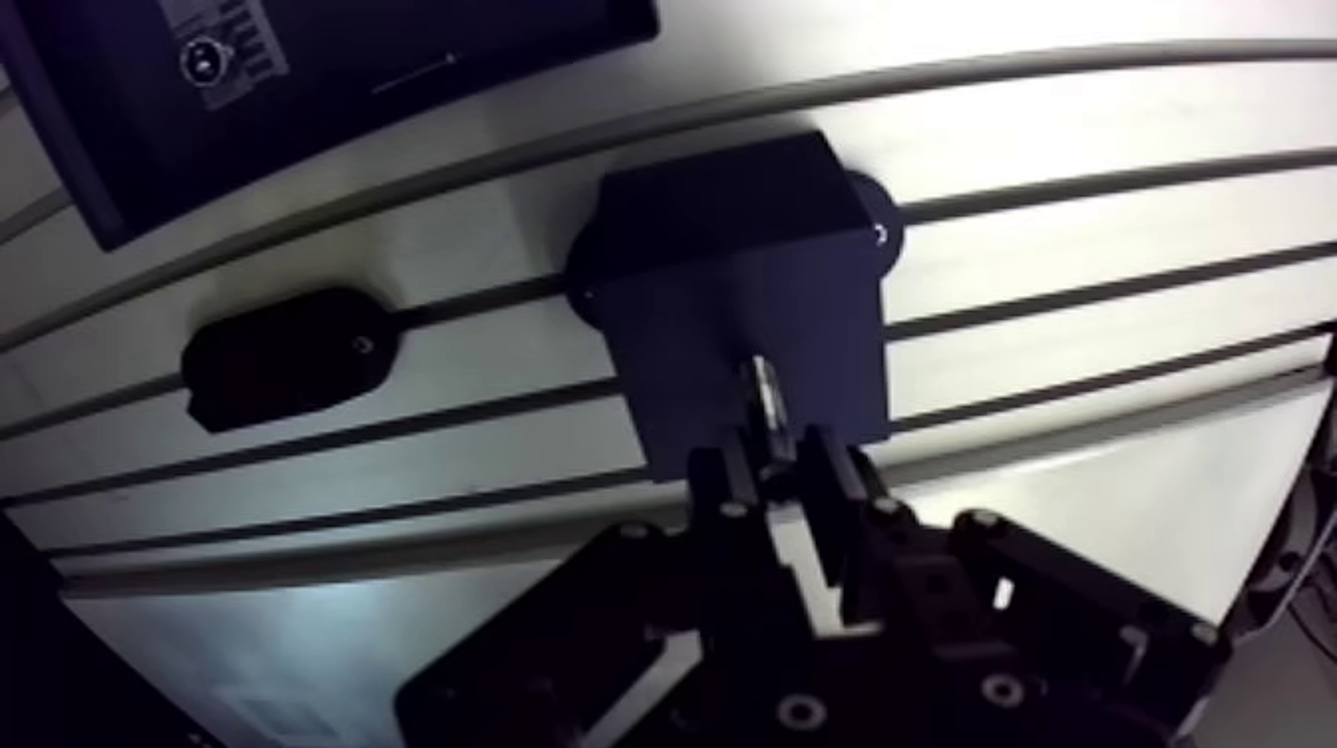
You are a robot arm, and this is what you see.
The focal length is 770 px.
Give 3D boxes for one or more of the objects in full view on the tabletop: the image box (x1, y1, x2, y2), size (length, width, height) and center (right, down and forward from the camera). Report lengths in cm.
1. black plastic part: [181, 288, 400, 432], [9.5, 3.9, 2.8], [-14.9, -0.6, 27.1] cm

